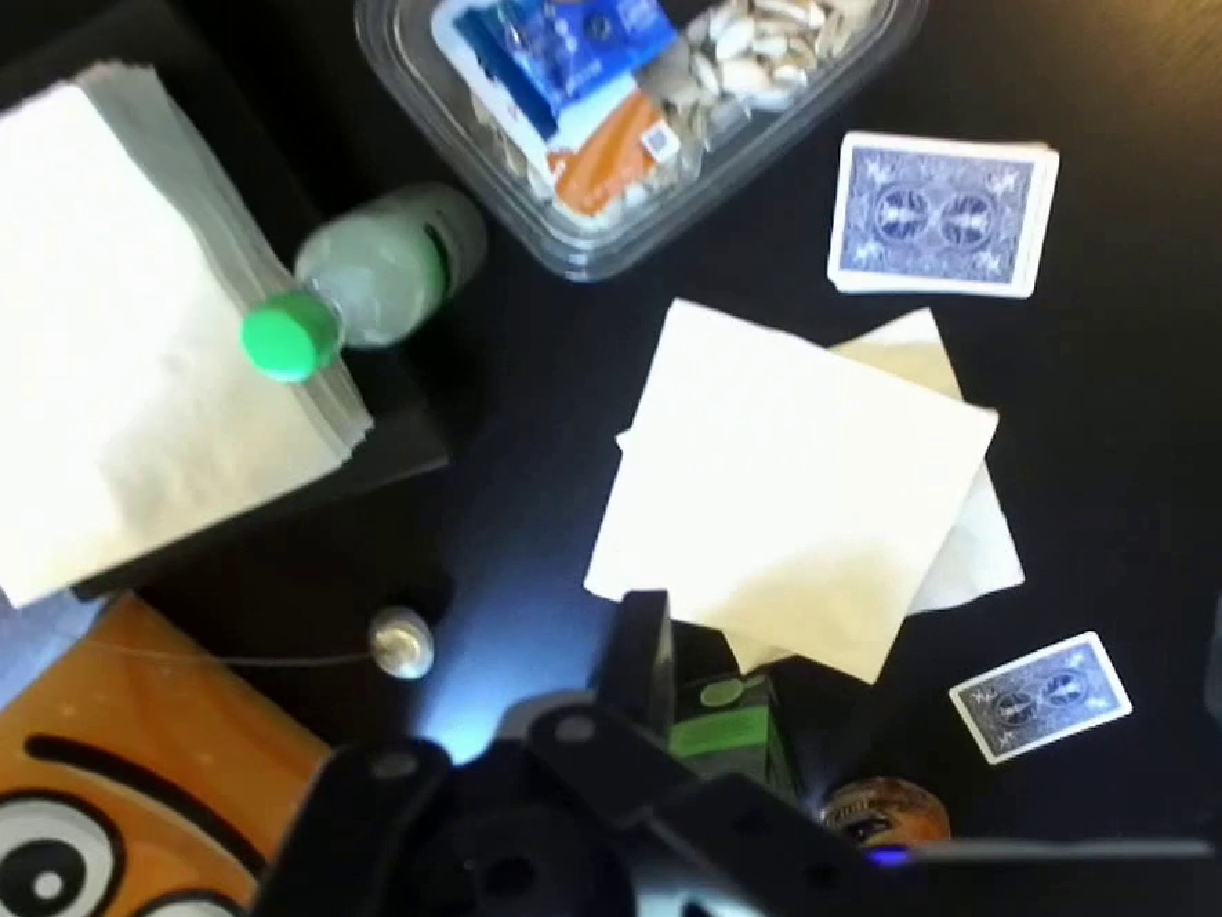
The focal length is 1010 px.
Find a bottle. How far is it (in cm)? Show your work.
Position in the image: (392, 257)
Edge pixels: (333, 219), (390, 344)
Size in the image = √((390 − 333)² + (344 − 219)²) = 137 px
Real size ≈ 4.8 cm
Distance = focal length × real size / size in the image = 1010 × 4.8 / 137 = 35.4 cm
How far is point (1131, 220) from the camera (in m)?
0.456
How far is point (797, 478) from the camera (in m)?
0.515
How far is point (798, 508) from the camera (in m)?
0.522
